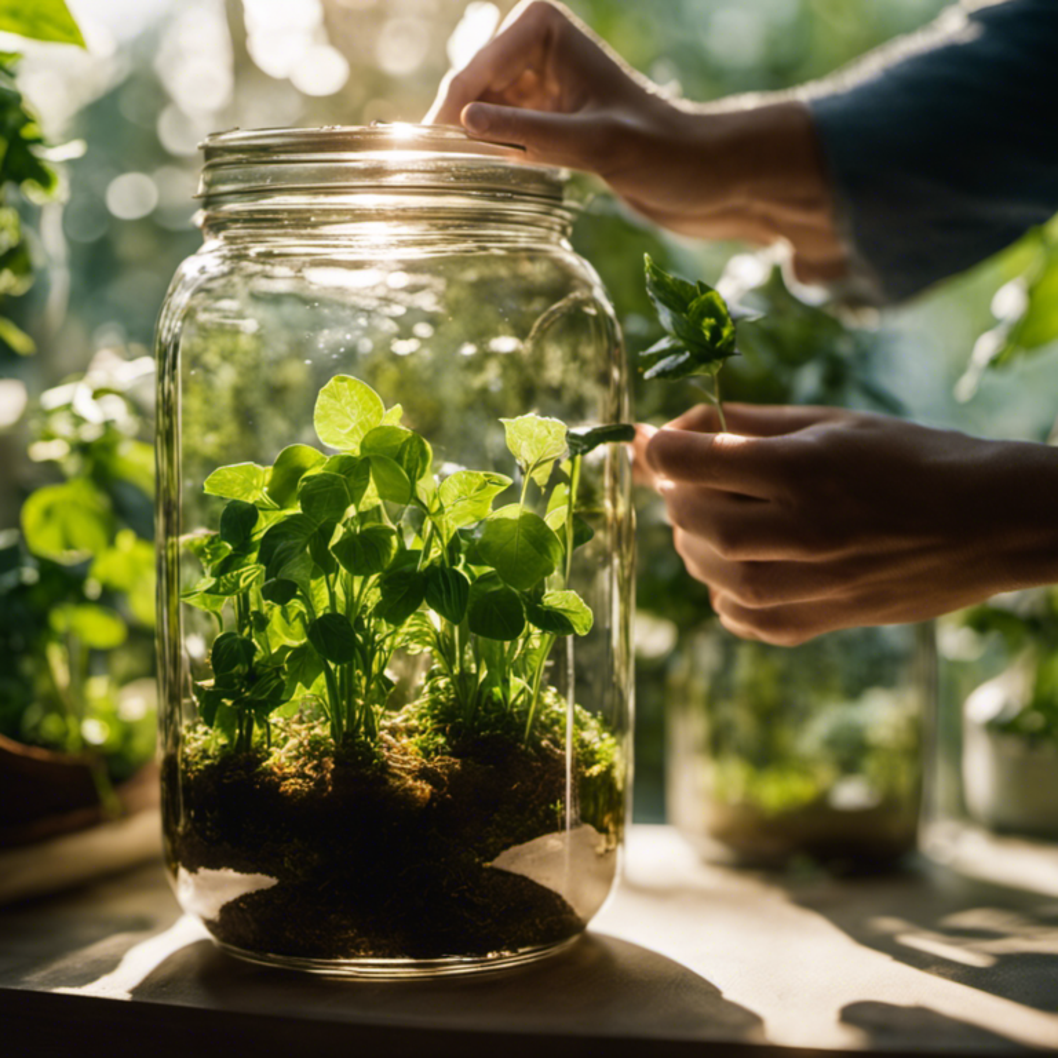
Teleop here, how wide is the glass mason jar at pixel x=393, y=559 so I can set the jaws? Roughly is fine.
14 cm
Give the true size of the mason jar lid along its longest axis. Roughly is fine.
11 cm
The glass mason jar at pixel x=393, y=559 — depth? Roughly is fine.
44 cm
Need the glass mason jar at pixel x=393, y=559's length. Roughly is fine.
25 cm
